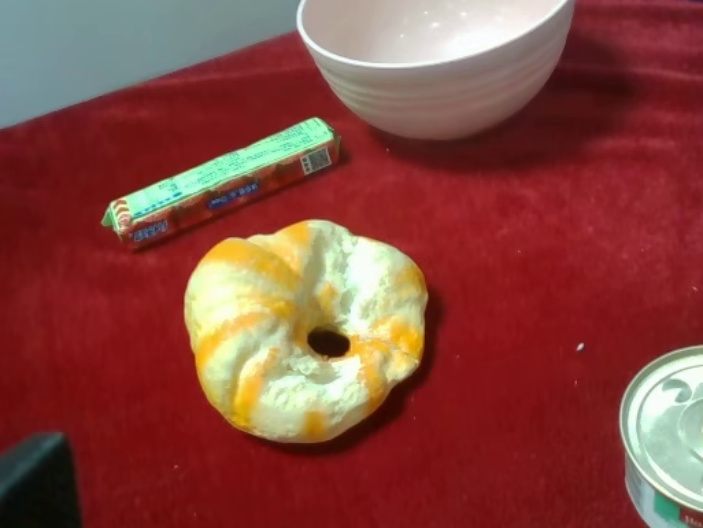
The estimated depth of pixel [28, 284] from the camera is 45 centimetres.
The camera is separated from the bowl at [448, 85] by 40 centimetres.
The range from the camera to pixel [317, 357] is 35 centimetres.
Between pixel [117, 139] and pixel [503, 150], the object deeper in the scene is pixel [117, 139].
The distance of the bowl at [448, 85] from pixel [317, 357] is about 15 centimetres.
Measured from the camera, the closer of pixel [441, 360] and pixel [95, 294] is pixel [441, 360].
The distance from pixel [629, 59] to pixel [441, 360] is 24 centimetres.
